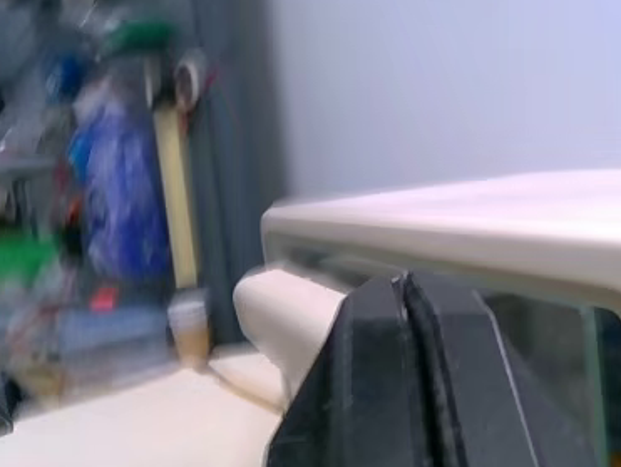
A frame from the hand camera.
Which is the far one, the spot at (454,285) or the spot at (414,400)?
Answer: the spot at (454,285)
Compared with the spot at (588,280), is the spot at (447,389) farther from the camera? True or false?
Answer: false
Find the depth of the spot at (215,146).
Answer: about 94.4 cm
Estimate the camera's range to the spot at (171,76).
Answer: about 95.9 cm
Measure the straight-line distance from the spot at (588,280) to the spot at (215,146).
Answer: about 83.2 cm
